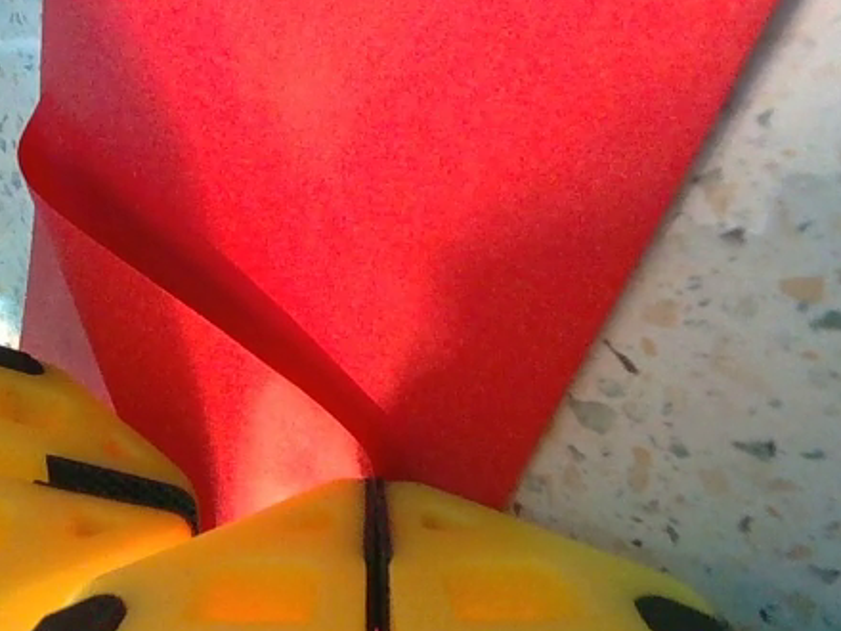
Q: Estimate how much forward motion is left before the fingertips come level with the red sheet at (398, 39). In mm, please. A rough figure will do.
A: 6 mm
Q: To point the jaws dead-on at the red sheet at (398, 39), how much should they move horizontally and vertically in the gripper's own frame (mm)? A rough figure will do.
A: right by 2 mm / up by 57 mm
